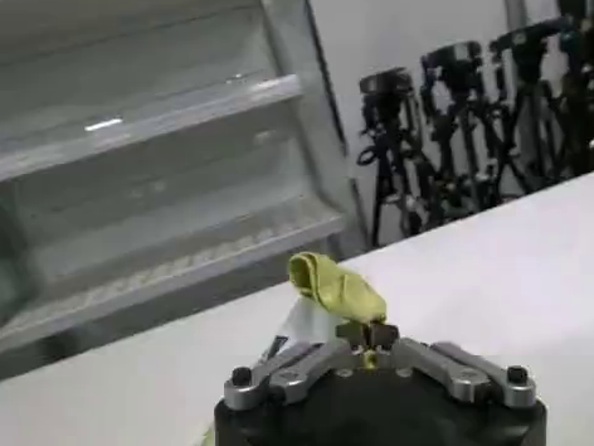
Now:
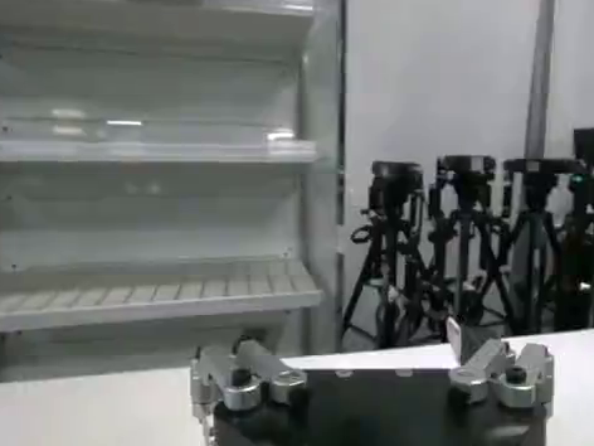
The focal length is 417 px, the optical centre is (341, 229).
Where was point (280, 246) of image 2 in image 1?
[293, 188]
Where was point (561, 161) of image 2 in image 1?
[547, 23]
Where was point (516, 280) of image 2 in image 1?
[528, 158]
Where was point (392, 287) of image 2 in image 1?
[409, 197]
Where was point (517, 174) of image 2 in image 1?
[505, 52]
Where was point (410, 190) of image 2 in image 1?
[402, 97]
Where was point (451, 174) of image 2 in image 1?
[438, 70]
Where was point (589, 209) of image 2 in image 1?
[586, 68]
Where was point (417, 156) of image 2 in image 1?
[400, 61]
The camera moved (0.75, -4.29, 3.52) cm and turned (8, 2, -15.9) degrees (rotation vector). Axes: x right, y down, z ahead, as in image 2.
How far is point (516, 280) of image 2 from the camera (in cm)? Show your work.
In image 1: (528, 158)
Lens distortion: small
With the camera's turn undone = (528, 158) rotated by (-8, -2, 15.9) degrees = (514, 267)
Parallax in y = 267 - 280 = -13 px
Pixels from centre = 267 - 229 = 38 px
Depth = (focal length * move down - pixels from centre * move ahead) / parallax = (417 * (-4.29) - 38 * 3.52) / (-13) = (-1788.93 - 133.76) / (-13) = -1922.69 / (-13) = 147.9 cm
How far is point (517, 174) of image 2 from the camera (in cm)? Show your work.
In image 1: (505, 52)
Lens distortion: small
With the camera's turn undone = (505, 52) rotated by (-8, -2, 15.9) degrees = (514, 165)
Parallax in y = 165 - 174 = -9 px, too small to triangulate
Depth by eye ≈ 150.7 cm
